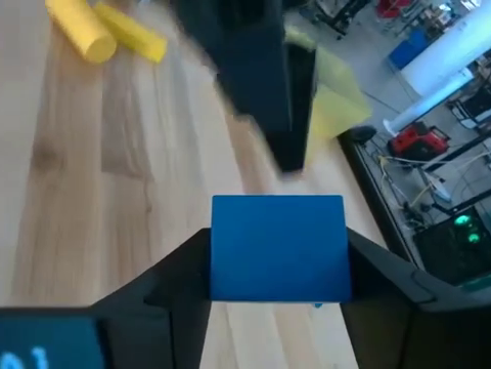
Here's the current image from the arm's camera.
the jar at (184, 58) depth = can't see any jar
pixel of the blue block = (279, 249)
